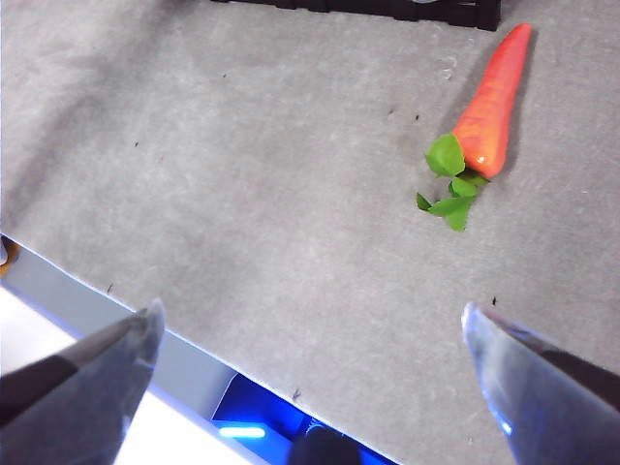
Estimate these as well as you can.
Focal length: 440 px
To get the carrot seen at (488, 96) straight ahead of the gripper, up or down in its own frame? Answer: up
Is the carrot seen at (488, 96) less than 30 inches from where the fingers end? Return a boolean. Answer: true
